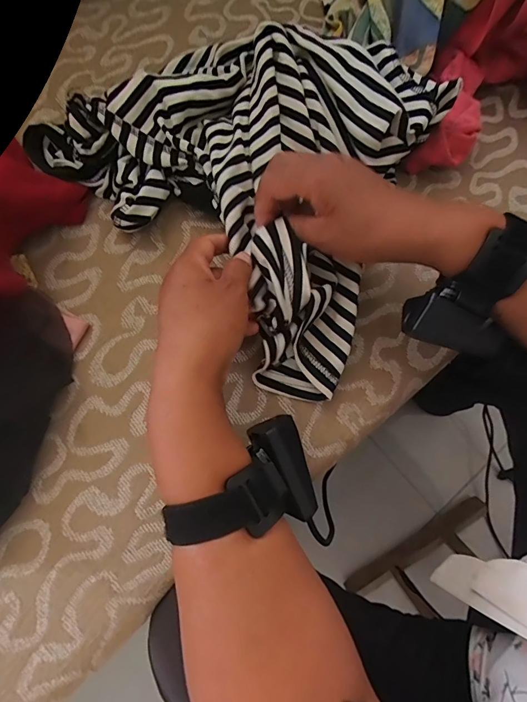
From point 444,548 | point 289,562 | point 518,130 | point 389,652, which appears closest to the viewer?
point 289,562

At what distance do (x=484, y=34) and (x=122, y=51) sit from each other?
38.6cm

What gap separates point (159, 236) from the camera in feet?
1.225

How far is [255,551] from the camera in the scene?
21.1 cm

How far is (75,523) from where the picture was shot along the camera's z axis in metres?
0.311

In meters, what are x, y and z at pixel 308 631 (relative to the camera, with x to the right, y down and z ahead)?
(0.024, 0.149, 0.205)

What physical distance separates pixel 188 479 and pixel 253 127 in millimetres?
314

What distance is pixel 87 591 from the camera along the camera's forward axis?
1.000 feet

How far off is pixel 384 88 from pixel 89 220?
29.7cm

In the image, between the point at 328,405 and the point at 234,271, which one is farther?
the point at 328,405

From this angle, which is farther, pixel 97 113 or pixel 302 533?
pixel 302 533

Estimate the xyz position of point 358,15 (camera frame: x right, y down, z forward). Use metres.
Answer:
(0.105, -0.371, 0.427)

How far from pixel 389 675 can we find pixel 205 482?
8.87 inches

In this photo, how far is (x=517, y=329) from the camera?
29.1cm

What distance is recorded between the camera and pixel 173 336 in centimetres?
23.9

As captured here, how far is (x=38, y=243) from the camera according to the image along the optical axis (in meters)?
0.371

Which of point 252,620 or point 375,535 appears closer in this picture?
point 252,620

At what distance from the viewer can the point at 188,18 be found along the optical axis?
0.446 metres

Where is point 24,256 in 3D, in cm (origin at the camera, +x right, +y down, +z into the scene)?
(-22.5, -8.9, 36.3)

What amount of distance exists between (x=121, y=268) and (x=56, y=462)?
181 mm

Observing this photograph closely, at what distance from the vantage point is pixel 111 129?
335mm

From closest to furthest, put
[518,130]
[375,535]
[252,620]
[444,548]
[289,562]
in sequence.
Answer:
1. [252,620]
2. [289,562]
3. [518,130]
4. [444,548]
5. [375,535]
